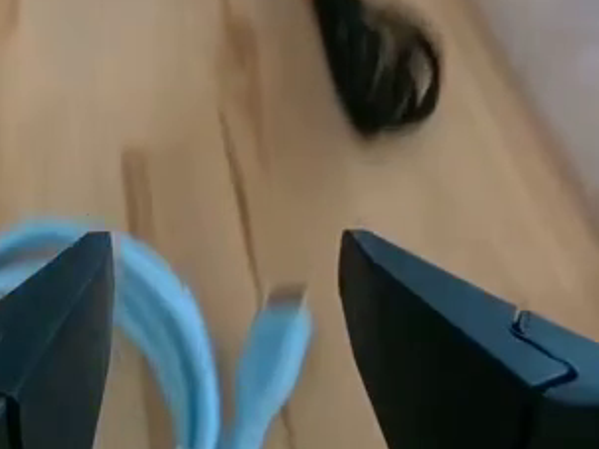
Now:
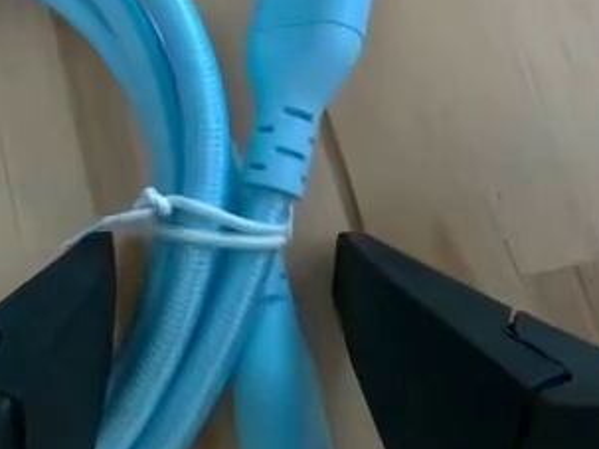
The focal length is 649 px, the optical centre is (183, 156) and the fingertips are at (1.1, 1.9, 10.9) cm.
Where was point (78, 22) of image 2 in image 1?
[148, 356]
